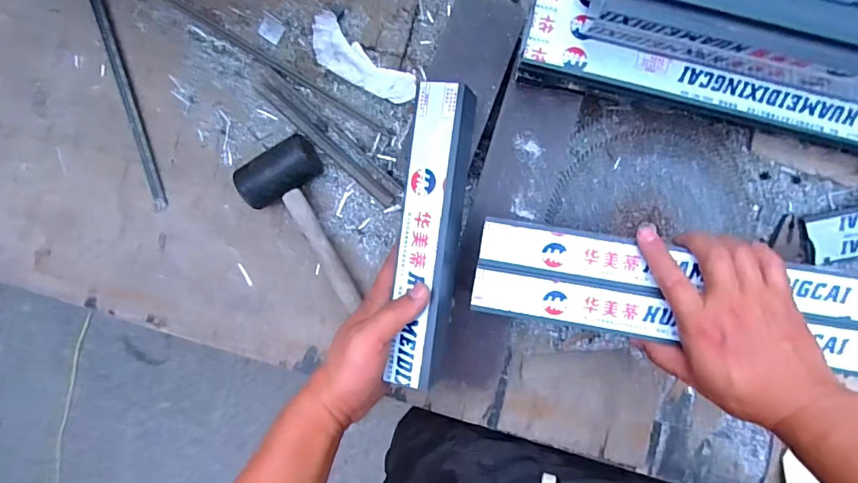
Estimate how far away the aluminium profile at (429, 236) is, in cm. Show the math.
Opposite edges: (449, 81), (410, 388)
Physical size ≈ 27.9 cm
Apparent size = √((449 − 410)² + (388 − 81)²) = 309 px
Focal length ≈ 490 px
Distance = focal length × physical size / apparent size = 490 × 27.9 / 309 = 44.2 cm
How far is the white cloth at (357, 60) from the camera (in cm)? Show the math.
Opposite edges: (312, 24), (412, 100)
Physical size ≈ 15.8 cm
Apparent size = √((412 − 312)² + (100 − 24)²) = 126 px
Distance = focal length × physical size / apparent size = 490 × 15.8 / 126 = 61.4 cm
